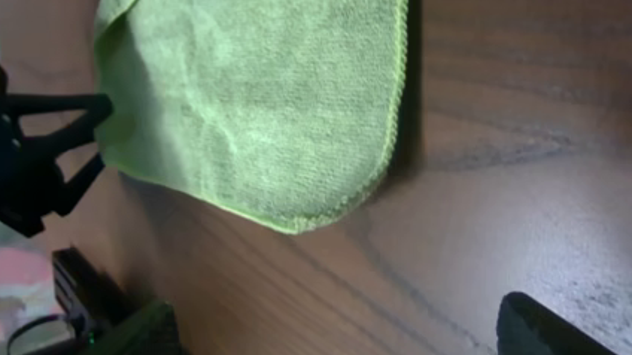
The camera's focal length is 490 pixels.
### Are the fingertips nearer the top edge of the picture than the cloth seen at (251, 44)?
No.

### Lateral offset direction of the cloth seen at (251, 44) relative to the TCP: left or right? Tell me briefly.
I'm going with left.

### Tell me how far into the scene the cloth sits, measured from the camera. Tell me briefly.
9.4 in, roughly.

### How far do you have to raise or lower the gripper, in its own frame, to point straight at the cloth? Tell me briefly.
Estimate: 0.9 in up.

